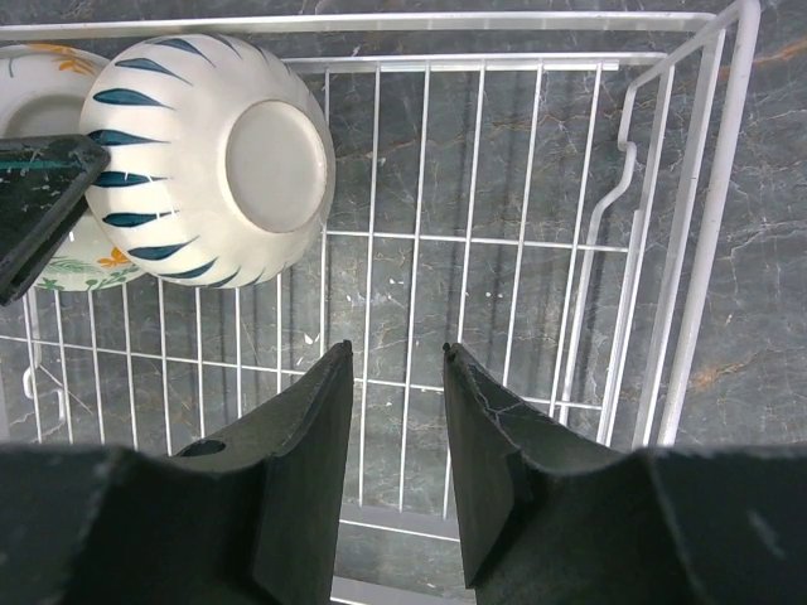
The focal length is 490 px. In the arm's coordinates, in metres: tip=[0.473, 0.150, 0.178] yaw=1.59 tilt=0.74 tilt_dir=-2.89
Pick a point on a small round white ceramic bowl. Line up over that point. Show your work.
Small round white ceramic bowl: pixel (214, 192)
Going straight down, the gripper lands at: (452, 287)
Offset right in the image ≈ -0.076 m
Offset up in the image ≈ 0.051 m
Image right, in the arm's axes = (cos(yaw), sin(yaw)) = (cos(1.59), sin(1.59)) = (-0.019, 1.000)
Image up, in the arm's axes = (-sin(yaw), cos(yaw)) = (-1.000, -0.019)
Move = offset right × image right + offset up × image up = -0.076 × (-0.019, 1.000) + 0.051 × (-1.000, -0.019) = (-0.050, -0.077) m
Target = tip + move = (0.473, 0.150) + (-0.050, -0.077) = (0.423, 0.073) m
Distance to move = √((-0.050)² + (-0.077)²) = 0.092 m
Lined up before moving (within 0.02 m)? 0.092 ≥ 0.02, so no
